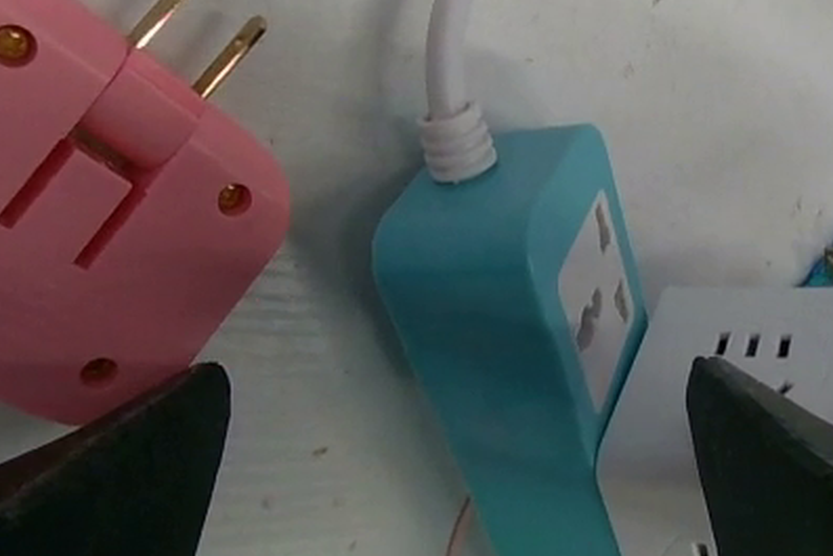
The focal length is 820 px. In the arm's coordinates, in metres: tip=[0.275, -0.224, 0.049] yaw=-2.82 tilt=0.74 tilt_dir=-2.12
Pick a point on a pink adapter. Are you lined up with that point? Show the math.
Pink adapter: at (45, 225)
Going straight down, the gripper lands at: (450, 365)
Offset right in the picture ≈ -0.059 m
Offset up in the picture ≈ 0.036 m
Picture right, in the arm's axes = (cos(yaw), sin(yaw)) = (cos(-2.82), sin(-2.82)) = (-0.949, -0.316)
Picture up, in the arm's axes = (-sin(yaw), cos(yaw)) = (0.316, -0.949)
Move = offset right × picture right + offset up × picture up = -0.059 × (-0.949, -0.316) + 0.036 × (0.316, -0.949) = (0.067, -0.016) m
Goal = tip + move = (0.275, -0.224) + (0.067, -0.016) = (0.342, -0.240) m
Distance to move = √(0.067² + (-0.016)²) = 0.069 m
Lined up (within 0.02 m)? 0.069 ≥ 0.02, so no
